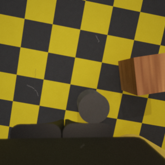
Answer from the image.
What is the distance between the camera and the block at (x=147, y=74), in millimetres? The camera is 105 millimetres from the block at (x=147, y=74).
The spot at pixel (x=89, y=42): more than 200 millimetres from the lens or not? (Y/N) N.
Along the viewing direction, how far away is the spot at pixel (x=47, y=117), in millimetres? The camera is 131 millimetres from the spot at pixel (x=47, y=117).
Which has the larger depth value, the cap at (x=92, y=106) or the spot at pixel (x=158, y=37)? I'd go with the spot at pixel (x=158, y=37).
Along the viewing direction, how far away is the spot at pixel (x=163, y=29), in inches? It's roughly 5.4 inches from the lens.
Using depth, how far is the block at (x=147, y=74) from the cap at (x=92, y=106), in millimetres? I get 53 millimetres.
